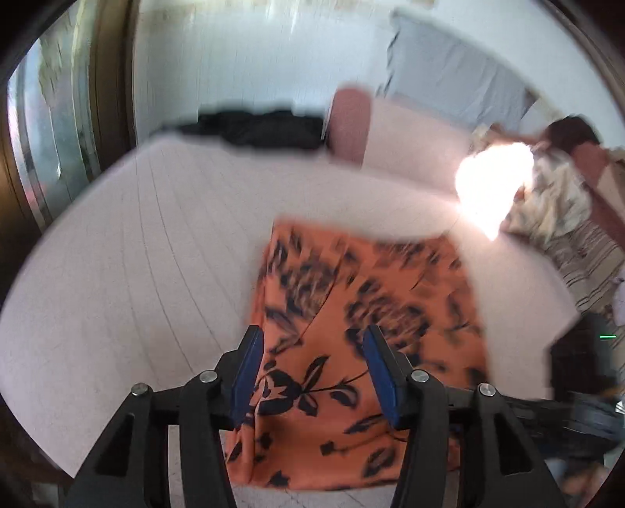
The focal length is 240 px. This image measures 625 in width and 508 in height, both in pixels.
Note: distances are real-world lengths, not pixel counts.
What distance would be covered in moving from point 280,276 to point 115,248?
244 mm

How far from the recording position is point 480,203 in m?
0.56

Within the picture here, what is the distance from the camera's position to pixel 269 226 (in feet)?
1.10

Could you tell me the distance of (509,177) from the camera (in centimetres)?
45.5

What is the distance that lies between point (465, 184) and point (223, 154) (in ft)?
2.15

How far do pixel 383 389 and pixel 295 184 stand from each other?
41.6 cm

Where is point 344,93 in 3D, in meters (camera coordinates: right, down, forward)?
(0.094, -0.504, 0.558)

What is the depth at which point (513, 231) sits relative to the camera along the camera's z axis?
0.47m

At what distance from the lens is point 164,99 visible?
68.5 cm

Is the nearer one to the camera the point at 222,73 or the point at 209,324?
the point at 209,324

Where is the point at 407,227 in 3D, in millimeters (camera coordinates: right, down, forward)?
(174, -73, 410)

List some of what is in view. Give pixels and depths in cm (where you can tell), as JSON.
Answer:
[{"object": "black garment", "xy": [258, 129], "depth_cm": 46.0}, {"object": "crumpled light patterned cloth", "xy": [547, 195]}, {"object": "pink bolster", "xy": [349, 120], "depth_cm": 53.2}, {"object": "pale quilted bed", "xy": [137, 254], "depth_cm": 25.3}]

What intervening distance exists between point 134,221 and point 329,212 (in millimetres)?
320

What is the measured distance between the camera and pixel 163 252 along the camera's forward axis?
0.26 m

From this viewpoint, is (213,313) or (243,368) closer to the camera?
(243,368)

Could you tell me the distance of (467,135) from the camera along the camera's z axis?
536mm

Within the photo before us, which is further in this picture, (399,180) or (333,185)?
(399,180)

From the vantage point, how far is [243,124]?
472 mm
